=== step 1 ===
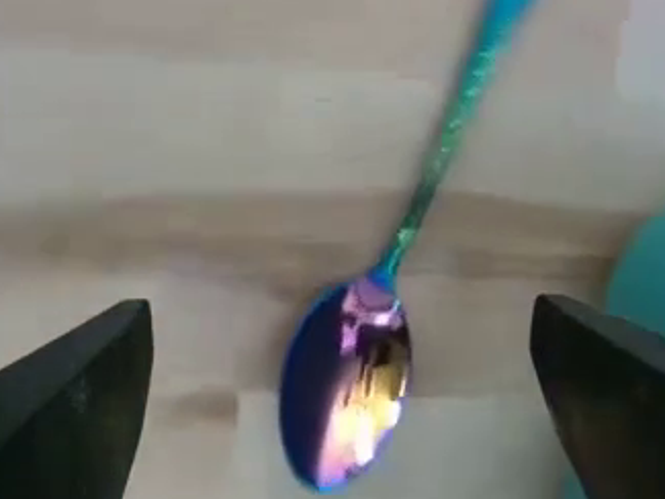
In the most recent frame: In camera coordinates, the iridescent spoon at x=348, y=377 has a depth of 18.2 cm.
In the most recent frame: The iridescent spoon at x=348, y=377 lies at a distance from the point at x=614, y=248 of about 9.1 cm.
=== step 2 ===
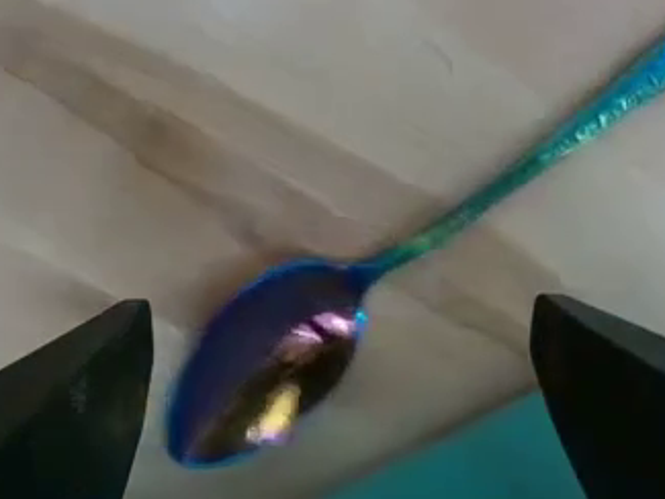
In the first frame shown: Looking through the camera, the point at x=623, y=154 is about 19.9 cm away.
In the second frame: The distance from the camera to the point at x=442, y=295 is 16.7 cm.
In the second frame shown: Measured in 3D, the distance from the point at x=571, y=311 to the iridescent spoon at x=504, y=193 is 5.1 cm.
